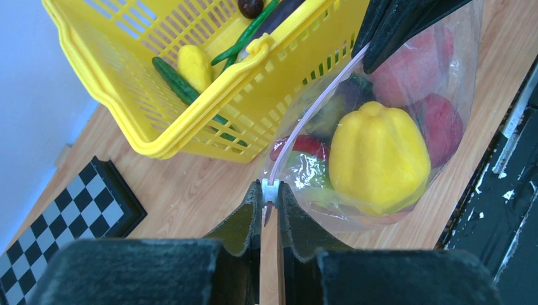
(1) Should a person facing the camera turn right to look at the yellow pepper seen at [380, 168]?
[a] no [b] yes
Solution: a
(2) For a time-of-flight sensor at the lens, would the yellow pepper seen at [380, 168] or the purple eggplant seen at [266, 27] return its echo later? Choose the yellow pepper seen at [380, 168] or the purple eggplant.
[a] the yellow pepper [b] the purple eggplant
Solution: b
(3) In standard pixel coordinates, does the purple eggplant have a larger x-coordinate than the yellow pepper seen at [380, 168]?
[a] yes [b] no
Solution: b
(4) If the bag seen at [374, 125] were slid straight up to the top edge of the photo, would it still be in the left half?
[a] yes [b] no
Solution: b
